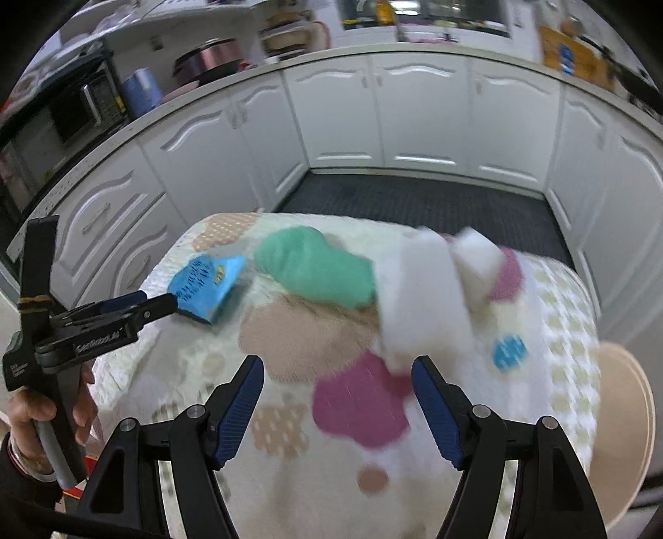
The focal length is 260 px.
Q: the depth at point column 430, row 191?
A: approximately 45.3 inches
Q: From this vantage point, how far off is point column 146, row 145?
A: approximately 19.5 inches
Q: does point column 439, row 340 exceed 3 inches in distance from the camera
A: yes
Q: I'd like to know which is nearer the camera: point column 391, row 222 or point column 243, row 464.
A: point column 243, row 464
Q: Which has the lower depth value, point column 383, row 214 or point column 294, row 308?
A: point column 294, row 308
